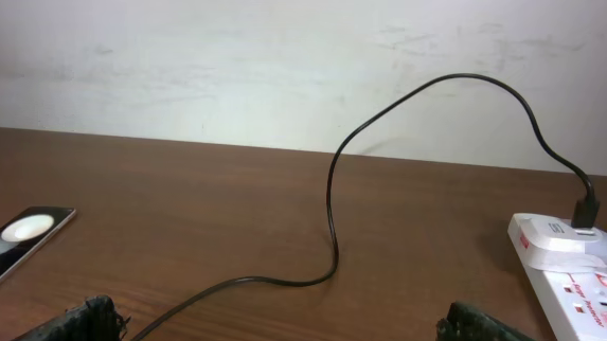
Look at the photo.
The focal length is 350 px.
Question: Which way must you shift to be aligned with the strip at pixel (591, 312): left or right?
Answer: Right.

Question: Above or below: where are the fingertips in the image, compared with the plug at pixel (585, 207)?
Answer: Below.

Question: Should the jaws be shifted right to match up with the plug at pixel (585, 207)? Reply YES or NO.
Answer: YES.

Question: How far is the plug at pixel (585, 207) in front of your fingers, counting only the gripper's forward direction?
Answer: 0.198 metres.

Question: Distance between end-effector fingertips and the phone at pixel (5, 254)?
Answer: 0.426 metres.

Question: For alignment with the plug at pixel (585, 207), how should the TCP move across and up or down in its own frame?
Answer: 0.266 metres right; 0.068 metres down.

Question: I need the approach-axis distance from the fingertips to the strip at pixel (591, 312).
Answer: 0.133 metres.

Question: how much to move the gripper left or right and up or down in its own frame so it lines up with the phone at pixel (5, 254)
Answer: 0.314 metres left; 0.155 metres down.

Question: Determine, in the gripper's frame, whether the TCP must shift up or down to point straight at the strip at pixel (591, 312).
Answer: Down.

